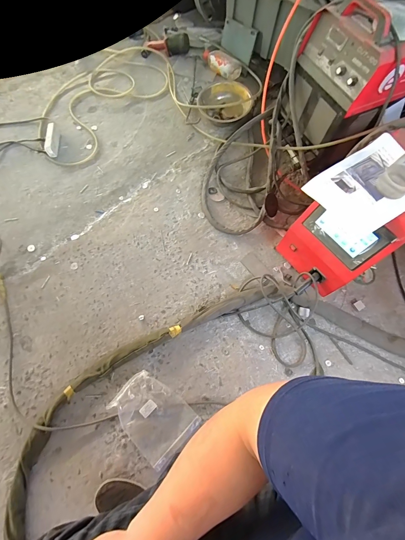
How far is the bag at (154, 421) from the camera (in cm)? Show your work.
Opposite edges: (122, 386), (182, 447)
Physical size ≈ 25.1 cm
Size in the image = √((182 - 122)² + (447 - 386)²) = 86 px
Focal length ≈ 270 px
Depth = focal length × physical size / size in the image = 270 × 25.1 / 86 = 78.8 cm
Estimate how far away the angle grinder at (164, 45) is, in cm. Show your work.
Opposite edges: (141, 51), (189, 45)
Physical size ≈ 27.1 cm
Size in the image = √((189 - 141)² + (51 - 45)²) = 48 px
Depth = focal length × physical size / size in the image = 270 × 27.1 / 48 = 152.4 cm
